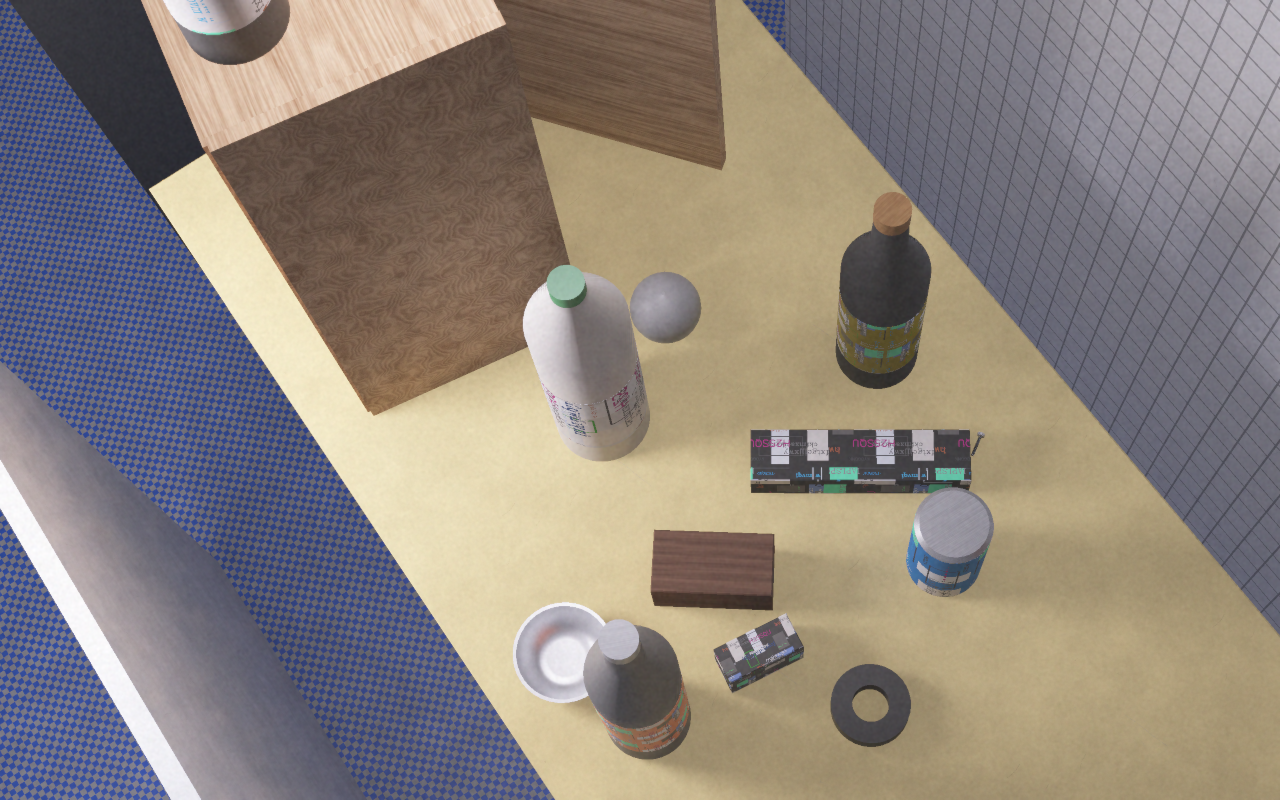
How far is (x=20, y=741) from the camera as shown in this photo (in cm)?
265.4

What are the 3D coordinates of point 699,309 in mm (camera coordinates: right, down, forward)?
(55, -84, 1731)

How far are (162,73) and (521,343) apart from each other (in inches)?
23.83

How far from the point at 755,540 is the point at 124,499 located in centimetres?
90.4

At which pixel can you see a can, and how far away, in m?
(949, 541), 1.554 m

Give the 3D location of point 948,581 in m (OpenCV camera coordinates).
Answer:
(0.265, 0.156, 1.607)

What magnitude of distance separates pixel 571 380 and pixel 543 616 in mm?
248

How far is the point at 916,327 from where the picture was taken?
1628mm

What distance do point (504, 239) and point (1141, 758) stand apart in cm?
70.0

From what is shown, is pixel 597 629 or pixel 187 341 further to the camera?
pixel 187 341

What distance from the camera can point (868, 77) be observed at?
2.28 m

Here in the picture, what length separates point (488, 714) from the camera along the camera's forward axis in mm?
2617

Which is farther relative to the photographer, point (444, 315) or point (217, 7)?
point (444, 315)

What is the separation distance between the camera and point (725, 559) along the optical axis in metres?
1.63

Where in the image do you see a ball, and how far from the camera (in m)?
[665,307], 1.709 m

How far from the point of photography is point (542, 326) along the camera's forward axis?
1497 mm

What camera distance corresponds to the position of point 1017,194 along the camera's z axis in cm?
208.8

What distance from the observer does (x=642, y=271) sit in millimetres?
1793

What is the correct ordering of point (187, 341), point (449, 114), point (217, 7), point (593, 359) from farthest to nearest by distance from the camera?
point (187, 341)
point (593, 359)
point (449, 114)
point (217, 7)
